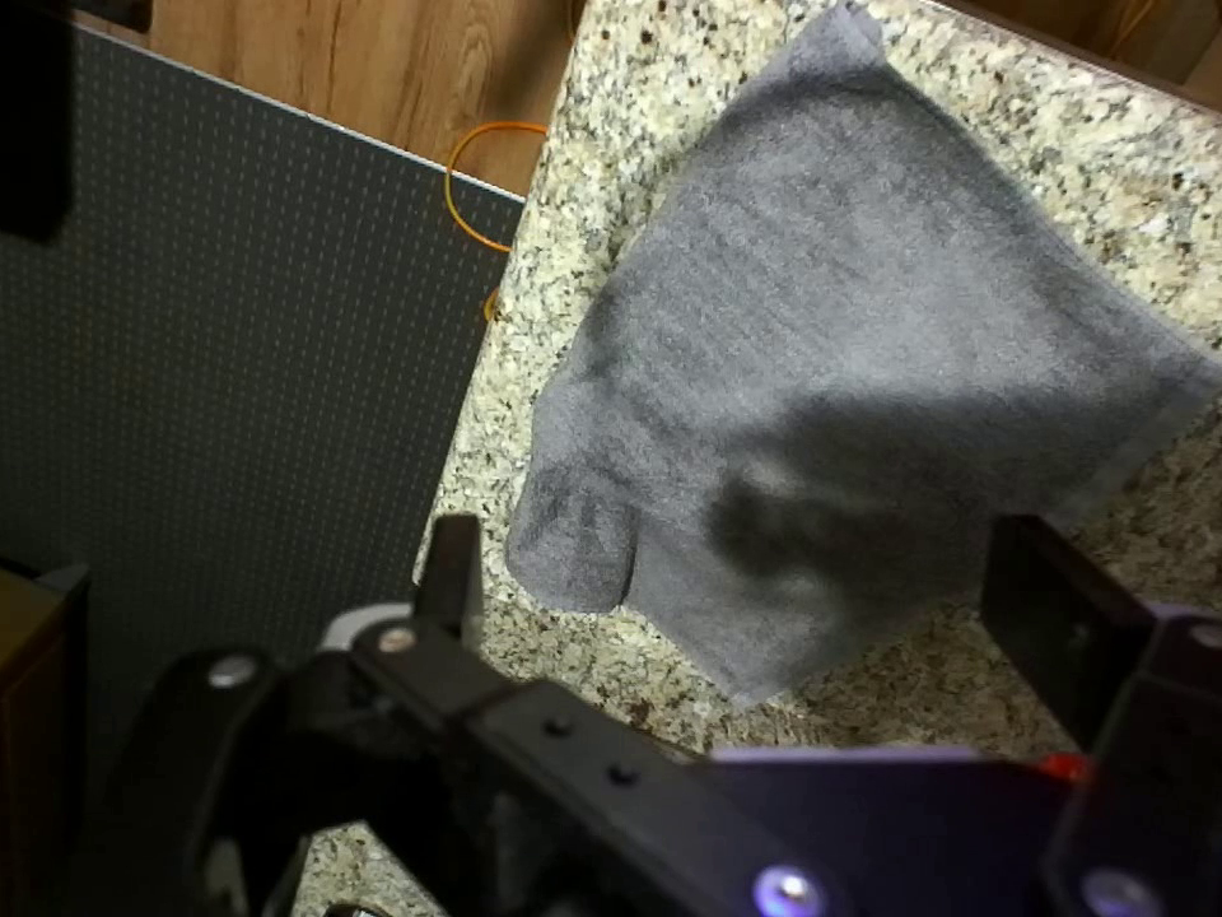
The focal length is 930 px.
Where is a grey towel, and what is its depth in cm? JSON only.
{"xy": [862, 373], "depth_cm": 56.6}
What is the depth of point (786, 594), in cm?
66.1
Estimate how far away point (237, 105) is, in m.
1.437
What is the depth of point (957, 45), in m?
0.468
